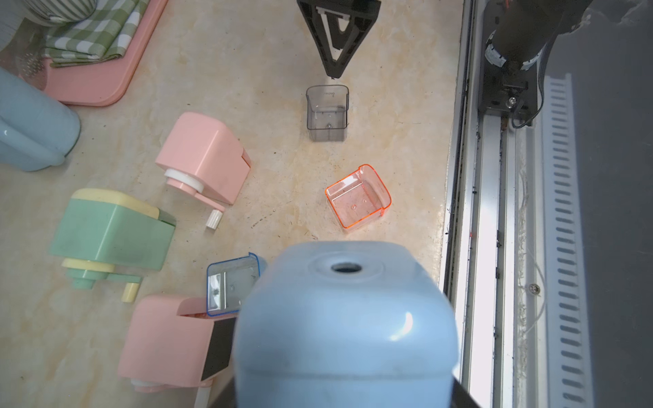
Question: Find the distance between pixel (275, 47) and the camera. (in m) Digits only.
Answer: 0.354

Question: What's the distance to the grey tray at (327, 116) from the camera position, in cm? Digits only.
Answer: 31.1

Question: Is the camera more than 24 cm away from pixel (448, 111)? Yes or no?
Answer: yes

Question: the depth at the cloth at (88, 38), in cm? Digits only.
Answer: 34.7

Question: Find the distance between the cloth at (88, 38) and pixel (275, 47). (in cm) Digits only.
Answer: 28.2

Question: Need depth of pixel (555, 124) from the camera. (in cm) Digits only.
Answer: 29.3

